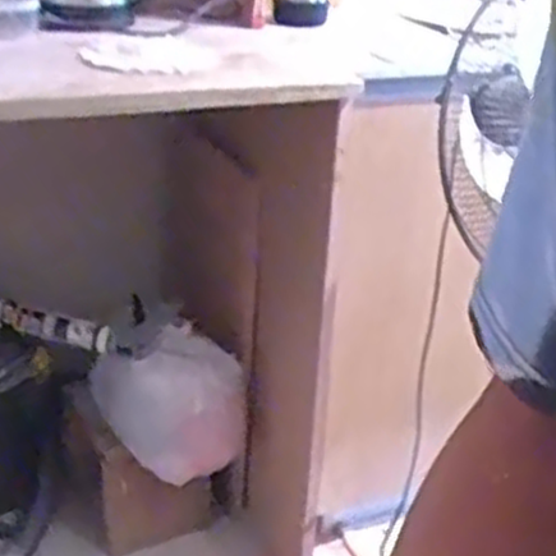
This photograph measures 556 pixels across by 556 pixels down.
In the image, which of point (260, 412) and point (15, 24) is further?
point (260, 412)

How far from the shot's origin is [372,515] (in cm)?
199.6

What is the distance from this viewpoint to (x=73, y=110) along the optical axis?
4.328 feet

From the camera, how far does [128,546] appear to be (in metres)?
1.96

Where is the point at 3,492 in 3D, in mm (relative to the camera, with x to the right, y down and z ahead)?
(-563, 440, 1964)

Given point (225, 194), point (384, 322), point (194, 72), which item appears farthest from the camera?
point (384, 322)

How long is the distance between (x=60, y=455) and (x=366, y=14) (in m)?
1.12

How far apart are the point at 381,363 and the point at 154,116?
0.76m

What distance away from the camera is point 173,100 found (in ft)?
4.49

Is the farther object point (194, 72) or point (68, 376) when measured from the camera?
point (68, 376)

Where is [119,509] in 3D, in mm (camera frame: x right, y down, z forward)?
(-302, 441, 1834)

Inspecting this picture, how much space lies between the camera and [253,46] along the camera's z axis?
1.66 metres

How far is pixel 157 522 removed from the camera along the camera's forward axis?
74.86 inches

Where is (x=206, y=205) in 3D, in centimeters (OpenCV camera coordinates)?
(-12.4, -12.6, 165.4)

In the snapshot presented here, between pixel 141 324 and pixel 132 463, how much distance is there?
26.0cm

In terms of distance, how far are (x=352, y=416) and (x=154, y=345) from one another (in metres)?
0.42

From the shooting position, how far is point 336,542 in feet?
6.36

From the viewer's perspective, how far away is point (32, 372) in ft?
6.47

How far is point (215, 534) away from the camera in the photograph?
200.1cm

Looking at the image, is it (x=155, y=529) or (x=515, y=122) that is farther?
(x=155, y=529)

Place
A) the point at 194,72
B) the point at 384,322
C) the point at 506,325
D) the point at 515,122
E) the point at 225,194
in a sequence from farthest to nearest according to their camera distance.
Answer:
the point at 384,322, the point at 225,194, the point at 194,72, the point at 515,122, the point at 506,325

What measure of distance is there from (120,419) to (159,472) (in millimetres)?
142

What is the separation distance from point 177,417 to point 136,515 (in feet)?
0.71
